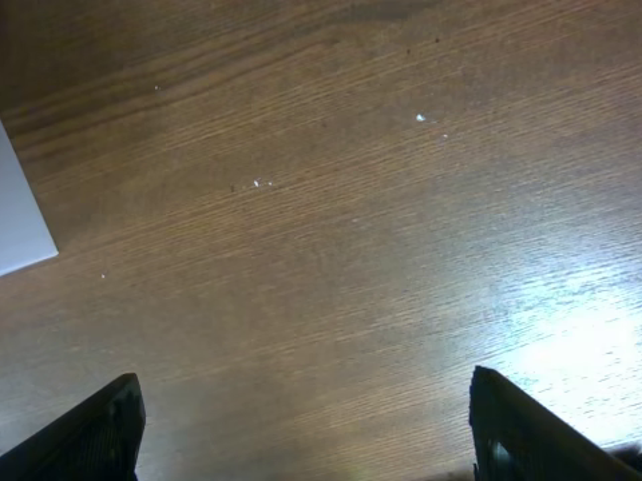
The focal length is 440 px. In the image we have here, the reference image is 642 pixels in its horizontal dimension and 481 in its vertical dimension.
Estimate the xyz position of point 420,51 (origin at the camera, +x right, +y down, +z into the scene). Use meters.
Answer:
(0.059, -0.113, 0.263)

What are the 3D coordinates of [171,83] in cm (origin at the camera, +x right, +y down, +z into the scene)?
(-9.4, -9.9, 26.7)

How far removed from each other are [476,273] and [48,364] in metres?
0.304

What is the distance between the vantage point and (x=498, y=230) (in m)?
0.281

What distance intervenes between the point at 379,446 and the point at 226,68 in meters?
0.274

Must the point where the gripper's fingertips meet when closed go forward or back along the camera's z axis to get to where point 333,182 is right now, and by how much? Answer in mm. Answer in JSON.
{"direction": "forward", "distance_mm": 182}

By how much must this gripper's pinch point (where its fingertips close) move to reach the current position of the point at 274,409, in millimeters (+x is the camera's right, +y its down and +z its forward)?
(-26, 84, 208)

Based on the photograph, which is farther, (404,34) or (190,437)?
(190,437)

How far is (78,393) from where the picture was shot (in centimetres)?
30.3

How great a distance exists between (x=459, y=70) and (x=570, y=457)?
0.806 feet

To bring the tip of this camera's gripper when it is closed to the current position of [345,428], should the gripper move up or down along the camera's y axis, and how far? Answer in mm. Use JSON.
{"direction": "down", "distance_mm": 97}

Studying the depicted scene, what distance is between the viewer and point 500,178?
0.903 ft

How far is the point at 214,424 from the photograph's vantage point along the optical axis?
0.305m

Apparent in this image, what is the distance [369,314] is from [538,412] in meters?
0.216

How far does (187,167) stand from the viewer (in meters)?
0.275

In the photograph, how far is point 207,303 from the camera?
290 millimetres

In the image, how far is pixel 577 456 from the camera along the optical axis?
63 millimetres

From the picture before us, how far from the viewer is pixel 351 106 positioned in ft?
0.881

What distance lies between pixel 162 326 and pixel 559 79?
29.6 centimetres

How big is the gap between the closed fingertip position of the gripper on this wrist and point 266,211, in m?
0.195

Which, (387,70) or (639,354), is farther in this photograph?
(639,354)

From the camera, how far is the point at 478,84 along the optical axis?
266 mm

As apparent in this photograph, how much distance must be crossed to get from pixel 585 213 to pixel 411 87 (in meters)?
0.133

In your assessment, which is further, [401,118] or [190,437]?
[190,437]

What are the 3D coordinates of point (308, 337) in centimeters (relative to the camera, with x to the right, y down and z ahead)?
(-0.9, 6.5, 29.4)
